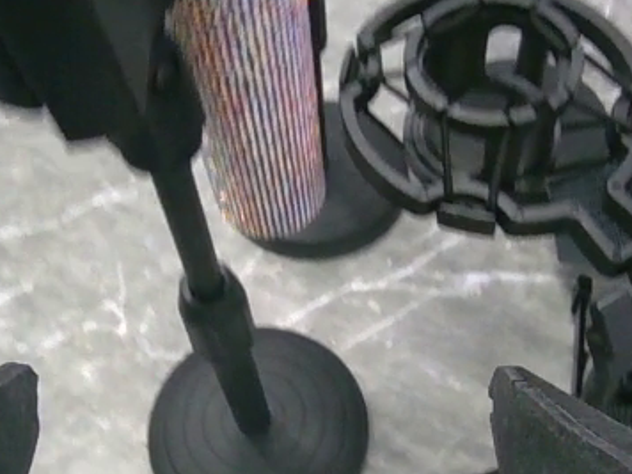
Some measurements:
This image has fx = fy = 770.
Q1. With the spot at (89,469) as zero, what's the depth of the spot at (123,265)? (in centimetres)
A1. about 6.6 centimeters

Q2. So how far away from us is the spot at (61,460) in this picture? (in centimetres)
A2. about 38.2 centimeters

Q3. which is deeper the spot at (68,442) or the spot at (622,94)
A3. the spot at (68,442)

